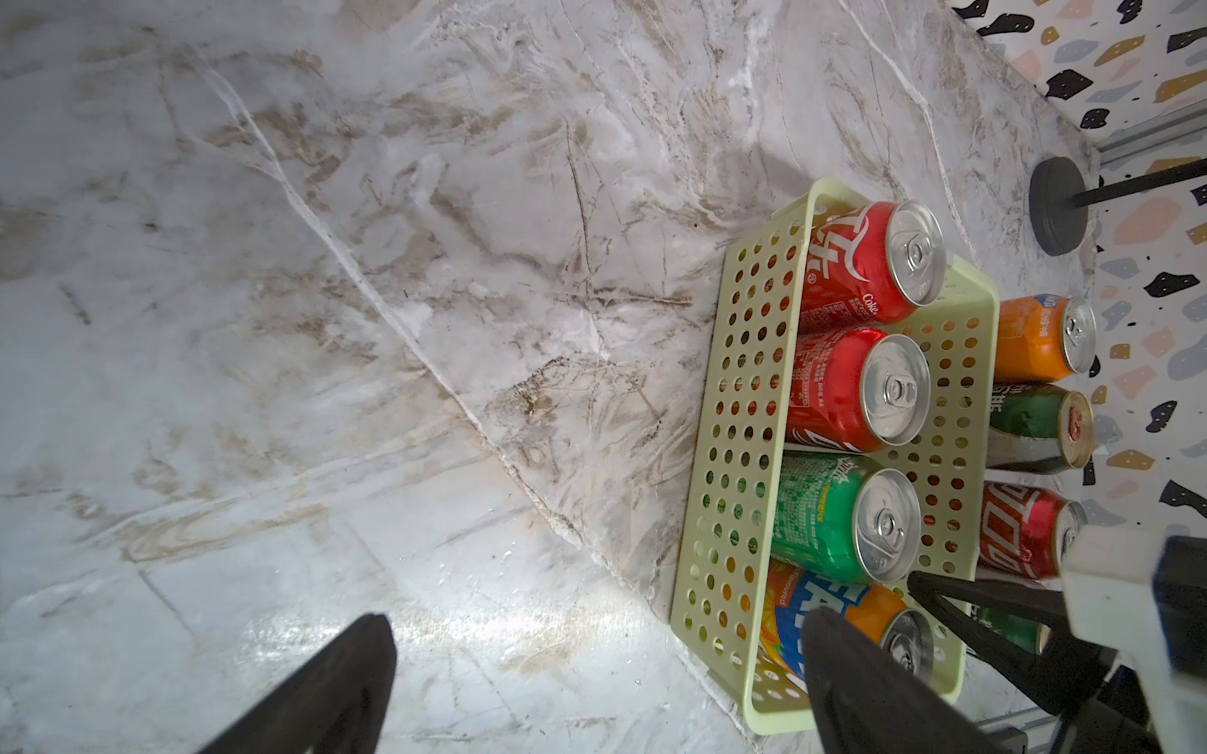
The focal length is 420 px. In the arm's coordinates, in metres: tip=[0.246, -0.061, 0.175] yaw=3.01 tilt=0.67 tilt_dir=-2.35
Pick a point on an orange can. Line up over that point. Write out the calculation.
Orange can: at (1045, 325)
Where the gripper would land: (473, 500)
Gap right in the picture ≈ 0.384 m
Gap up in the picture ≈ 0.106 m
Picture right, in the arm's axes = (cos(yaw), sin(yaw)) = (cos(3.01), sin(3.01)) = (-0.991, 0.131)
Picture up, in the arm's axes = (-sin(yaw), cos(yaw)) = (-0.131, -0.991)
Move = gap right · picture right + gap up · picture up = 0.384 · (-0.991, 0.131) + 0.106 · (-0.131, -0.991) = (-0.394, -0.055) m
Target = tip + move = (0.246, -0.061) + (-0.394, -0.055) = (-0.148, -0.116) m
Distance to move = √((-0.394)² + (-0.055)²) = 0.398 m
Lined up before the move (within 0.02 m)? 0.398 ≥ 0.02, so no
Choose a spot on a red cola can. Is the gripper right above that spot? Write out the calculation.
Red cola can: at (877, 252)
Where the gripper would land: (473, 500)
Gap right in the picture ≈ 0.188 m
Gap up in the picture ≈ 0.126 m
Picture right, in the arm's axes = (cos(yaw), sin(yaw)) = (cos(3.01), sin(3.01)) = (-0.991, 0.131)
Picture up, in the arm's axes = (-sin(yaw), cos(yaw)) = (-0.131, -0.991)
Move = gap right · picture right + gap up · picture up = 0.188 · (-0.991, 0.131) + 0.126 · (-0.131, -0.991) = (-0.203, -0.100) m
Target = tip + move = (0.246, -0.061) + (-0.203, -0.100) = (0.043, -0.161) m
Distance to move = √((-0.203)² + (-0.100)²) = 0.226 m
Lined up (within 0.02 m)? 0.226 ≥ 0.02, so no
